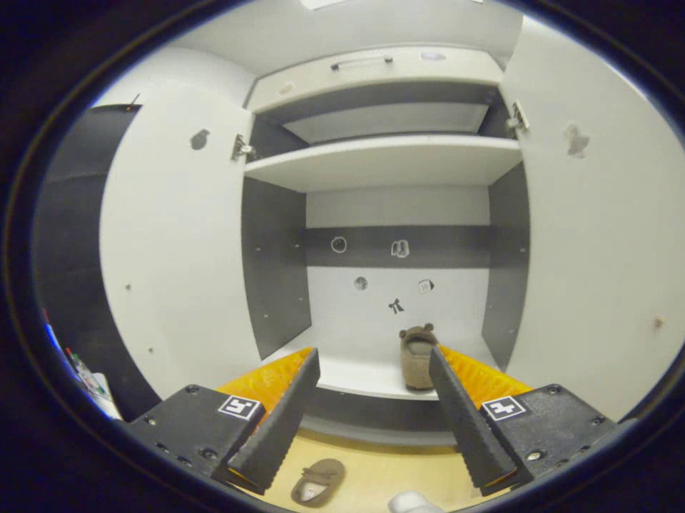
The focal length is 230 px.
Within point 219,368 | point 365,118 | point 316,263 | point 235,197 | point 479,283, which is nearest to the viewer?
point 219,368

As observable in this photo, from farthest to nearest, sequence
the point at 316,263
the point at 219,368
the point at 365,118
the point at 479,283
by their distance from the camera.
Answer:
1. the point at 316,263
2. the point at 479,283
3. the point at 365,118
4. the point at 219,368

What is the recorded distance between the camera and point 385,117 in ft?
1.39

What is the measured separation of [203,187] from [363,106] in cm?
35.7

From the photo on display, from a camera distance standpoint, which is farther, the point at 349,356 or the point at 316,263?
the point at 316,263

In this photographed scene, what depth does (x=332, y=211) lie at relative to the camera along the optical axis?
620 millimetres

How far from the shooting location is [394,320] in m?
0.59

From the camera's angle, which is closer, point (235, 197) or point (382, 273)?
point (235, 197)

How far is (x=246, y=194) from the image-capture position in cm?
40.0

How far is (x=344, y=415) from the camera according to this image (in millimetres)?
447

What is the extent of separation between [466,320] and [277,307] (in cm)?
49.1

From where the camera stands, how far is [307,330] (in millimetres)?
629

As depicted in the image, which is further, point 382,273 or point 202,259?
point 382,273

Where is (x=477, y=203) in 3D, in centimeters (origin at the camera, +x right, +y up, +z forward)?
(34.0, 15.9, 49.1)

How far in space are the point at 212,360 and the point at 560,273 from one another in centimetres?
51.3

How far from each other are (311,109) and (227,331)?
51.8 cm

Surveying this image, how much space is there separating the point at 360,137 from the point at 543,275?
576mm

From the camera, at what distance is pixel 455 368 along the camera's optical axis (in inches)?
4.08

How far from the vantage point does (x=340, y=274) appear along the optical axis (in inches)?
24.76

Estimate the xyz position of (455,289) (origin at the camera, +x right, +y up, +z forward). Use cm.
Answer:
(29.3, -9.8, 53.1)

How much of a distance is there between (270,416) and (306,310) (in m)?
0.59

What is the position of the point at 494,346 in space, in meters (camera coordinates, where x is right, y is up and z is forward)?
(0.326, -0.226, 0.374)

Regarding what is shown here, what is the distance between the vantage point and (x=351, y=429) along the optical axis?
0.39 m
